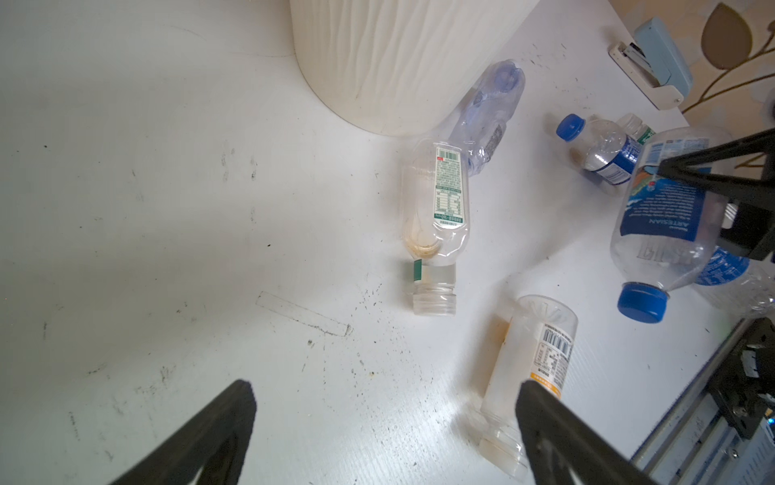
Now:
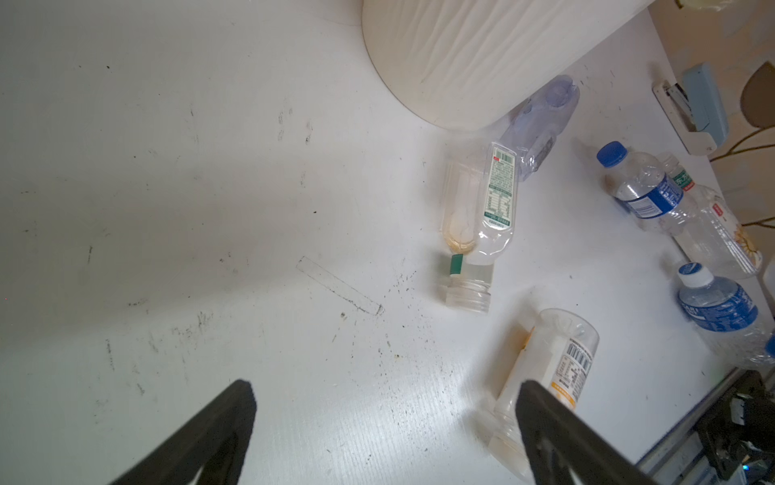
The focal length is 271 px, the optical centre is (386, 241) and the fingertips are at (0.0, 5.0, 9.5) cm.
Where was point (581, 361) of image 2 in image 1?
[559, 346]
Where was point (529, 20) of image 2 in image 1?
[434, 21]
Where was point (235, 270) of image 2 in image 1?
[194, 318]
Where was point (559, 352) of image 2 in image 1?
[537, 339]
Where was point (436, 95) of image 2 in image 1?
[374, 108]
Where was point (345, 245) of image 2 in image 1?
[304, 272]
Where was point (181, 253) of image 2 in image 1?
[136, 312]
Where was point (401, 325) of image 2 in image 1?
[373, 341]
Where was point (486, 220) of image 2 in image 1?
[437, 222]
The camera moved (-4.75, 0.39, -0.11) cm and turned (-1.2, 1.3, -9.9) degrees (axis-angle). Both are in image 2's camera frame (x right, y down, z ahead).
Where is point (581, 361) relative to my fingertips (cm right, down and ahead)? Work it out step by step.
Match in image 1: (559, 346)
Lens distortion: small
With the camera's turn undone = (559, 346) rotated by (1.2, -1.3, 9.9) degrees = (529, 365)
Disparity in x = 529 - 581 = -52 px
Pixels from centre = 529 - 386 = 143 px
Depth = (focal length * move right - pixels from centre * move ahead) / disparity = (271 * (-4.75) - 143 * (-0.11)) / (-52) = (-1287.25 - (-15.73)) / (-52) = -1271.52 / (-52) = 24.5 cm
Right of the camera ~ 17.7 cm
Down from the camera ~ 10.1 cm
From the fingertips = (right, down, depth) - fingertips = (17.7, 10.1, 24.5) - (0.0, 5.0, 9.5) = (17.7, 5.1, 15.0) cm
If I closed now, would that point be between the fingertips? no
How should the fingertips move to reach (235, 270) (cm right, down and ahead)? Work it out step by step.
Match in image 1: (194, 318)
Lens distortion: small
With the camera's turn undone = (194, 318) rotated by (1.2, -1.3, 9.9) degrees = (175, 278)
Disparity in x = 175 - 235 = -60 px
Pixels from centre = 175 - 386 = -211 px
Depth = (focal length * move right - pixels from centre * move ahead) / disparity = (271 * (-4.75) - (-211) * (-0.11)) / (-60) = (-1287.25 - 23.21) / (-60) = -1310.46 / (-60) = 21.8 cm
Right of the camera = (x - centre x) * depth / focal length = (235 - 386) * 21.8 / 271 = -12.1 cm
Down from the camera = (y - centre y) * depth / focal length = (270 - 241) * 21.8 / 271 = 2.3 cm
From the fingertips = (right, down, depth) - fingertips = (-12.1, 2.3, 21.8) - (0.0, 5.0, 9.5) = (-12.1, -2.7, 12.3) cm
If I closed now, would that point be between the fingertips? no
